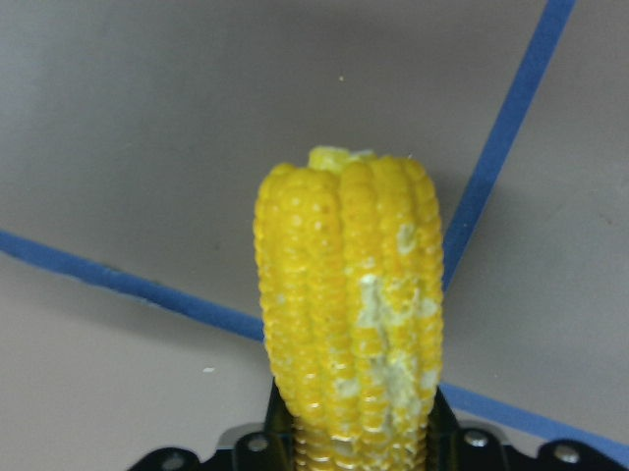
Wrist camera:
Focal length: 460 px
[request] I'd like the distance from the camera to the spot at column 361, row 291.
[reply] 11cm.
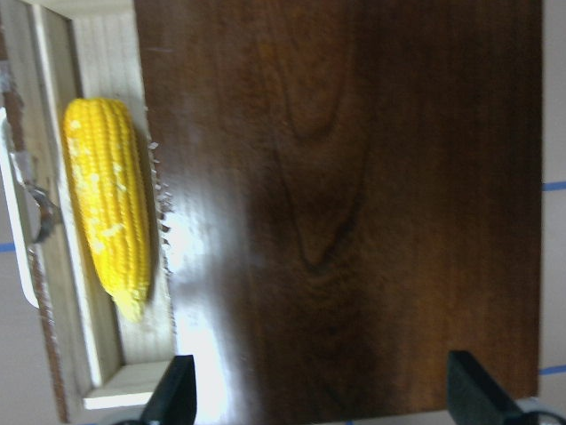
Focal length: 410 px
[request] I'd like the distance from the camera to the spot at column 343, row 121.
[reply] 27cm.
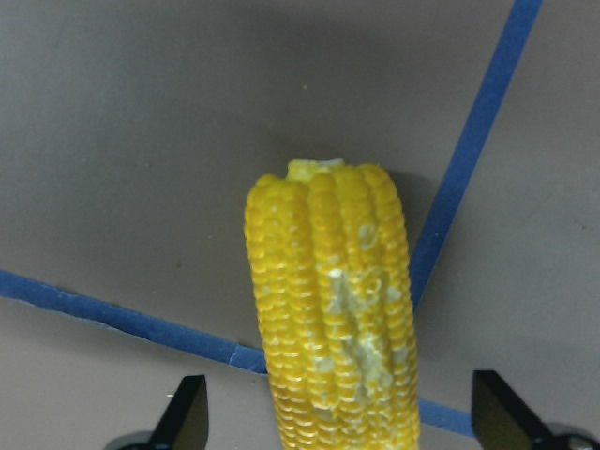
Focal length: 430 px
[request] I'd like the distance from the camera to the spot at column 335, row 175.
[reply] 13cm.
